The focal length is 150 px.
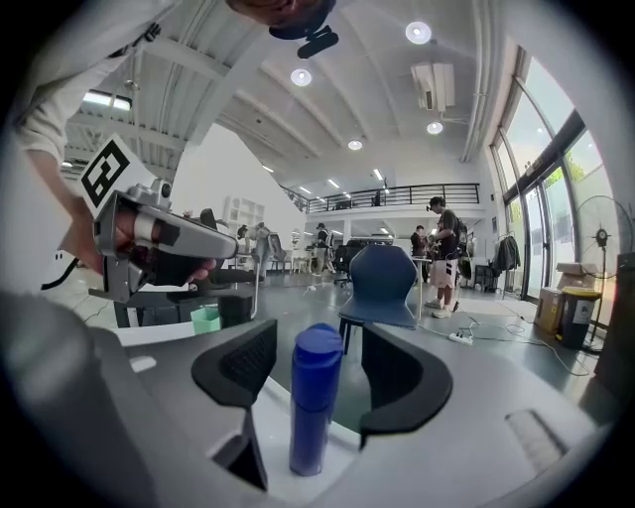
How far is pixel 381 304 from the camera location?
0.886 meters

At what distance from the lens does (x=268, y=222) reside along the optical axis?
4.140m

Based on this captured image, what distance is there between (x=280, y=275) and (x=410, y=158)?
6468 mm

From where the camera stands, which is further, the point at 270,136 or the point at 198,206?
the point at 270,136

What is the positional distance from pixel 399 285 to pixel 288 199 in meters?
4.589

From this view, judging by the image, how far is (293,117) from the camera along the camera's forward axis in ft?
15.637

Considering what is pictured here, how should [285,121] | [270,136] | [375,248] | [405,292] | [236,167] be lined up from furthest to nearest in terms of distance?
[270,136]
[285,121]
[236,167]
[375,248]
[405,292]

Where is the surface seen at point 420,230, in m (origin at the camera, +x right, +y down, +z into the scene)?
(2.634, -0.544, 3.500)

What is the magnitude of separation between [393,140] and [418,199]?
2818mm

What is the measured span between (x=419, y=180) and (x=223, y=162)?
6.276 metres

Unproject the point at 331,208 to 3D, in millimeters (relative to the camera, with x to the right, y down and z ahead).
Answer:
(608, -2170, 7460)

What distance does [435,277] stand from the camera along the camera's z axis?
1744 millimetres

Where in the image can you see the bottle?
(315, 417)

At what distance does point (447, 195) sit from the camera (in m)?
4.075

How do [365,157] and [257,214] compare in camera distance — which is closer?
[257,214]

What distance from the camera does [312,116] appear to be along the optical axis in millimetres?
4680

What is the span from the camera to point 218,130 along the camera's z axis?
2650mm

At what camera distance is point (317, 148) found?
6414 mm
